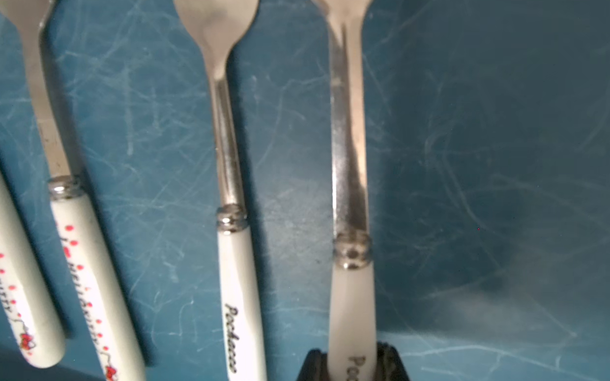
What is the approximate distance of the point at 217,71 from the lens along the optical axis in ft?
0.299

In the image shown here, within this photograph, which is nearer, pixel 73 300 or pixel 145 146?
pixel 145 146

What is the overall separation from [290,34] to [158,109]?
0.149 ft

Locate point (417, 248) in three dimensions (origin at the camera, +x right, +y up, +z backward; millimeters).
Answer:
(33, -15, -92)

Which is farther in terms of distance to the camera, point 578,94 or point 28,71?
point 28,71

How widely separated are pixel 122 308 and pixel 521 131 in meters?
0.147

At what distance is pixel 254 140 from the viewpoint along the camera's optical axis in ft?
0.317

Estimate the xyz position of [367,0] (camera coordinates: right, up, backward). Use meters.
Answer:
(0.014, 0.039, -0.071)

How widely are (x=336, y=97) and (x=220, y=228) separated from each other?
51mm

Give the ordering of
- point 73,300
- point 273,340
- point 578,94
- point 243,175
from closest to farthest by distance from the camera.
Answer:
point 578,94, point 243,175, point 273,340, point 73,300

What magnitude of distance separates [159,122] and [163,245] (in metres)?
0.040

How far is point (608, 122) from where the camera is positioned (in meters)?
0.066

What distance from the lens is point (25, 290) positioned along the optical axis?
14.6 centimetres

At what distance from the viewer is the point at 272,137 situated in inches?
3.73

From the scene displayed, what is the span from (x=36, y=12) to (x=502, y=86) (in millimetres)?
124

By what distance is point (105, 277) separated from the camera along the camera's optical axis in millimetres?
131

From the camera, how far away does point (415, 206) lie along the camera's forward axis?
3.46 inches

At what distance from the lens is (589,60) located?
0.208 feet

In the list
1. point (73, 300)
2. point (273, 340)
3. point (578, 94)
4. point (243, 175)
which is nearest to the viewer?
point (578, 94)

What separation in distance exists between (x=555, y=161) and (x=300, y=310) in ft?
0.285

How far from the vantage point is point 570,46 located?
0.064 meters

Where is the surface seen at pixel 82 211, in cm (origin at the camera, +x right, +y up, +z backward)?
(-7.1, -0.6, -12.2)
